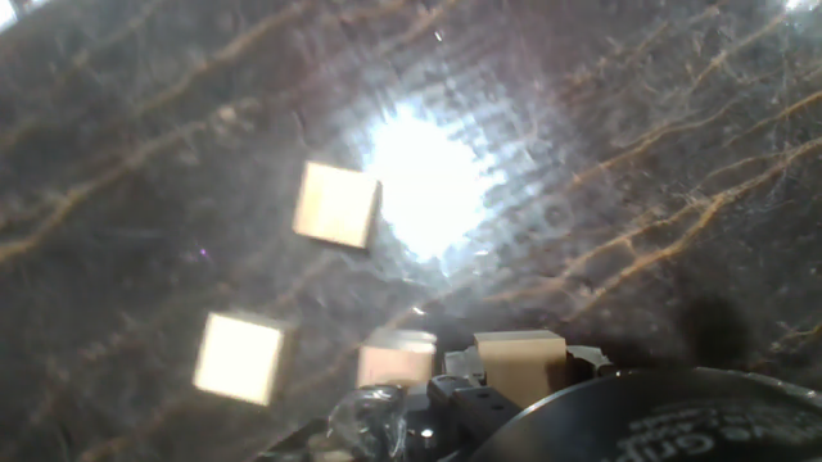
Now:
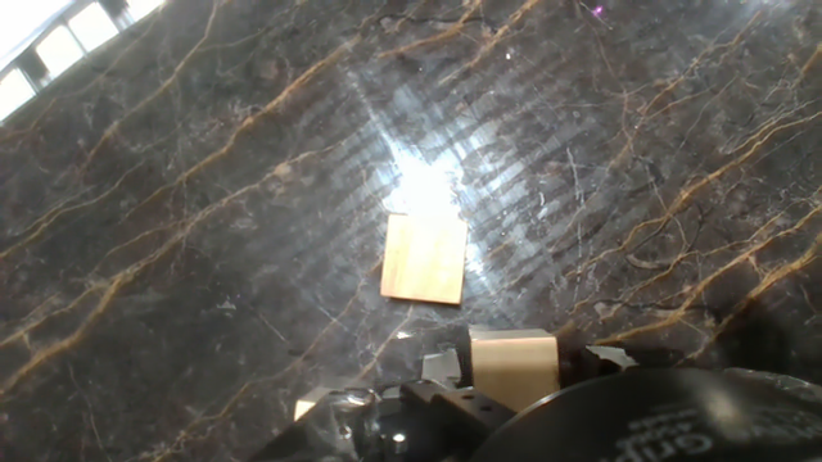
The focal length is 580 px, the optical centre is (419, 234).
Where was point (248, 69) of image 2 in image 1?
[207, 18]
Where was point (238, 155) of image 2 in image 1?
[189, 96]
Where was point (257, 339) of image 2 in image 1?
[189, 261]
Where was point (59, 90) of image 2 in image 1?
[39, 18]
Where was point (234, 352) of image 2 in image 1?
[168, 270]
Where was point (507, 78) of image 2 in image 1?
[435, 56]
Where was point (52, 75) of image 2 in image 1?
[34, 2]
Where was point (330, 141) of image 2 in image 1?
[272, 93]
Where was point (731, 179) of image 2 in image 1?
[620, 170]
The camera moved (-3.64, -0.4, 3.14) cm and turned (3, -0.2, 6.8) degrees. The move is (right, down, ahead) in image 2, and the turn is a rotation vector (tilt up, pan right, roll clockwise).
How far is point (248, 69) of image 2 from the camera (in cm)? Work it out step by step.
Match in image 1: (207, 18)
Lens distortion: small
Corrected for the turn = (207, 18) rotated by (-3, 0.2, -6.8) degrees = (191, 78)
Disparity in x = 191 − 248 = -57 px
Pixels from centre = 191 − 419 = -228 px
Depth = (focal length × move right − pixels from centre × move ahead) / disparity = (580 × (-3.64) − (-228) × 3.14) / (-57) = (-2111.2 − (-715.92)) / (-57) = -1395.28 / (-57) = 24.5 cm
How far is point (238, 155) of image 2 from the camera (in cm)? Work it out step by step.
Match in image 1: (189, 96)
Lens distortion: small
Corrected for the turn = (189, 96) rotated by (-3, 0.2, -6.8) degrees = (181, 155)
Disparity in x = 181 − 238 = -57 px
Pixels from centre = 181 − 419 = -238 px
Depth = (focal length × move right − pixels from centre × move ahead) / disparity = (580 × (-3.64) − (-238) × 3.14) / (-57) = (-2111.2 − (-747.32)) / (-57) = -1363.88 / (-57) = 23.9 cm
